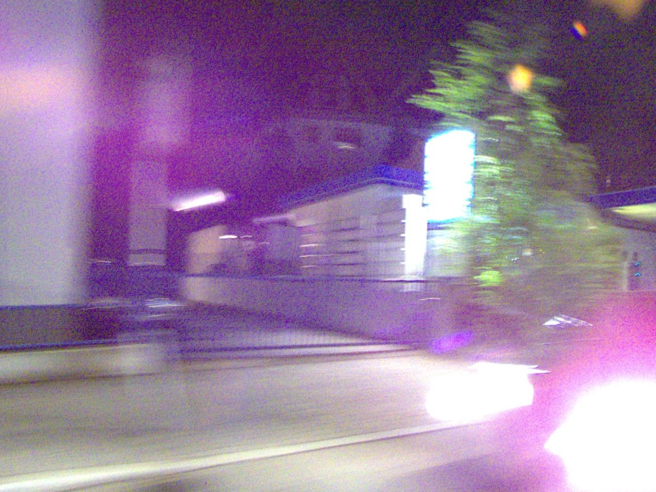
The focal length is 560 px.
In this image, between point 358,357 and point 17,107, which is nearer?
point 358,357

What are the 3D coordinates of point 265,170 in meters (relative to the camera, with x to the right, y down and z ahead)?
(-3.50, -4.12, 31.87)

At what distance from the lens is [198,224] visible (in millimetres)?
27473

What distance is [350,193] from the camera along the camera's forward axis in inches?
898

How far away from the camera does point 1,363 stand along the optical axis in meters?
7.27

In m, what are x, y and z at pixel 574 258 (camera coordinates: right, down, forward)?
(4.25, 0.20, 9.40)

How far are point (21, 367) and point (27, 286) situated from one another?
8.86 feet

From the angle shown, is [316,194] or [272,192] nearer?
[316,194]

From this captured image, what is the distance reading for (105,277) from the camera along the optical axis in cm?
1093

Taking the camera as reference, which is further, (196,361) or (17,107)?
(17,107)

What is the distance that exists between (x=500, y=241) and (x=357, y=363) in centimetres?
400

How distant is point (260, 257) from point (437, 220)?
10.4m

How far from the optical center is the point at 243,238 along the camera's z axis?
2492 cm

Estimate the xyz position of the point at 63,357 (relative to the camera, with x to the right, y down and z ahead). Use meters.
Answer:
(-3.55, 1.44, 7.56)

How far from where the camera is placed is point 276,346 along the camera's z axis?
9.47m

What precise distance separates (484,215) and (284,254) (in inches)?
419

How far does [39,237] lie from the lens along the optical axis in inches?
386

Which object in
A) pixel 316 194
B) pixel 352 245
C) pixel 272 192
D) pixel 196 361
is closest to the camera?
pixel 196 361

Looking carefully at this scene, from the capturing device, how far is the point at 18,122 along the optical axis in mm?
9724

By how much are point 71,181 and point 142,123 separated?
2555 millimetres

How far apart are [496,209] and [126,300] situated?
5975 mm

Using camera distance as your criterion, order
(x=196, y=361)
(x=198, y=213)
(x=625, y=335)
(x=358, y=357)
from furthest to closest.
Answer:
(x=198, y=213)
(x=358, y=357)
(x=196, y=361)
(x=625, y=335)

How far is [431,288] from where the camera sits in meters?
11.0
